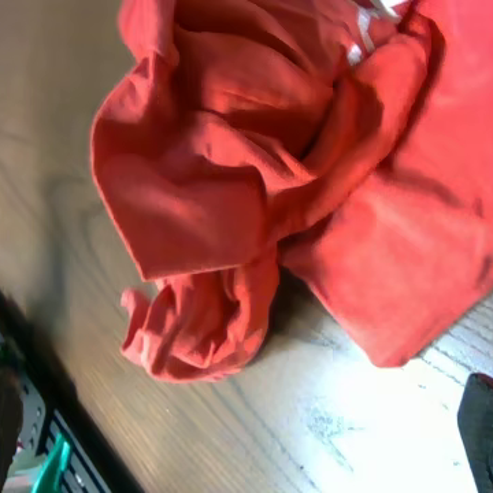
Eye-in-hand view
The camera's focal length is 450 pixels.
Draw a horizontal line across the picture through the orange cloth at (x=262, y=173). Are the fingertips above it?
No.
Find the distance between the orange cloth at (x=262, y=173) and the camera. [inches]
Approximately 7.3 in.
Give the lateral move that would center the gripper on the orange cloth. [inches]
Right by 0.3 in.
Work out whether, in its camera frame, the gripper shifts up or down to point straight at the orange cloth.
Up.
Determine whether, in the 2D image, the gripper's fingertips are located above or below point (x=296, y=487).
Above.
